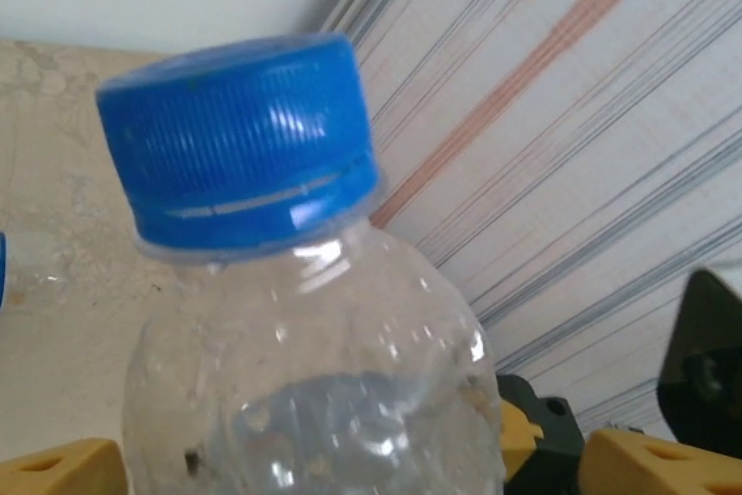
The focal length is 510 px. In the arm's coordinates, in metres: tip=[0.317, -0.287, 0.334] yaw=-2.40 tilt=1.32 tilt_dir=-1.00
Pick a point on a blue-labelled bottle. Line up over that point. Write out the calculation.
Blue-labelled bottle: pixel (258, 201)
Going straight down, the gripper lands: below the image
Offset right in the image ≈ -0.036 m
Offset up in the image ≈ 0.023 m
Image right, in the arm's axes = (cos(yaw), sin(yaw)) = (cos(-2.40), sin(-2.40)) = (-0.737, -0.675)
Image up, in the arm's axes = (-sin(yaw), cos(yaw)) = (0.675, -0.737)
Move = offset right × image right + offset up × image up = -0.036 × (-0.737, -0.675) + 0.023 × (0.675, -0.737) = (0.042, 0.007) m
Goal = tip + move = (0.317, -0.287) + (0.042, 0.007) = (0.359, -0.280) m
Length of the move = √(0.042² + 0.007²) = 0.043 m
Lined up already (within 0.02 m)? 0.043 ≥ 0.02, so no
